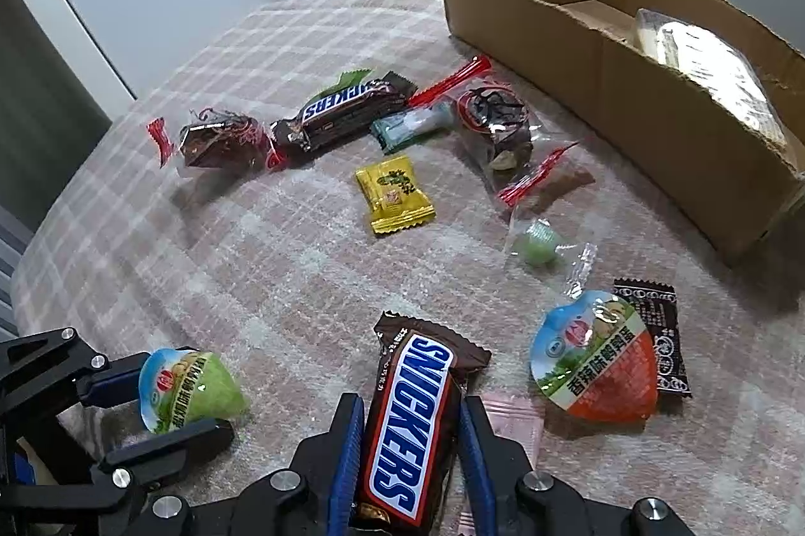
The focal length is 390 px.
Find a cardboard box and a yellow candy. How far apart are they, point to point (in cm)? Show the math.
Cardboard box: at (690, 141), depth ≈ 11.8 cm
Yellow candy: at (394, 195), depth ≈ 17.0 cm
Offset in the image plane ≈ 12.2 cm
Depth offset = 17.0 - 11.8 = 5.2 cm
Distance = √(offset in the image plane² + depth offset²) = √(12.2² + 5.2²) = 13.3 cm
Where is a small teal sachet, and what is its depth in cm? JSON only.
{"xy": [413, 128], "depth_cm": 19.3}
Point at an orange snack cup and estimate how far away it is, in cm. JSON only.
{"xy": [598, 360], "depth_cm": 11.1}
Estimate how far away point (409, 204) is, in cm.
17.0
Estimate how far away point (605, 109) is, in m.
0.157
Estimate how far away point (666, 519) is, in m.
0.058
